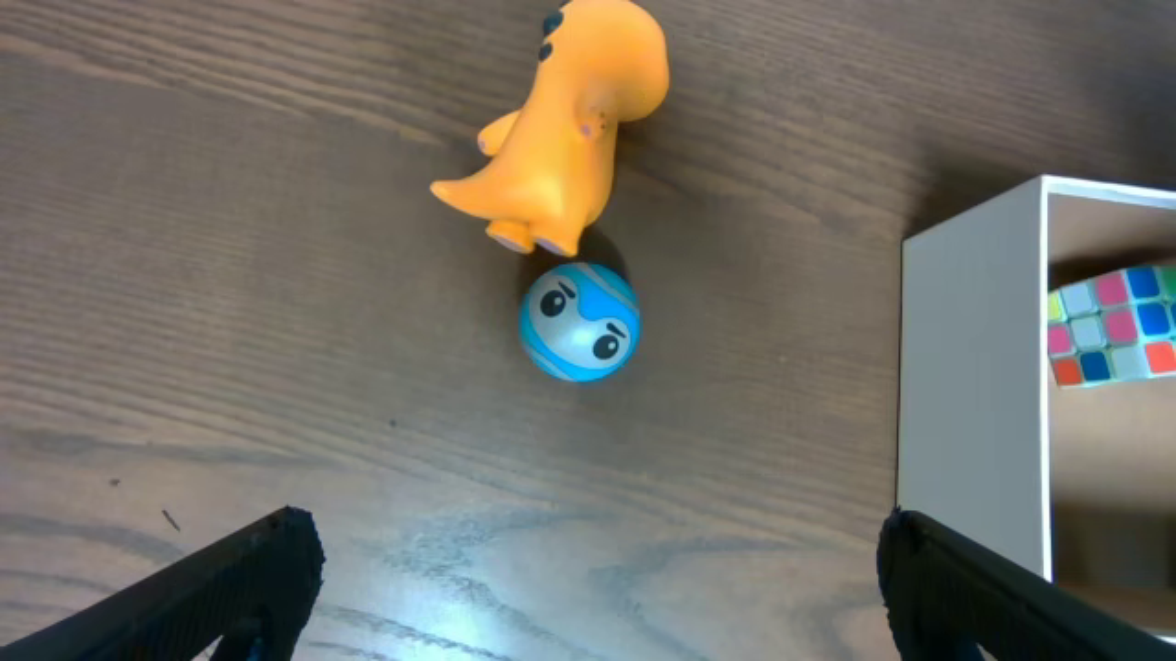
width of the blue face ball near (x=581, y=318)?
Around 5.5 cm
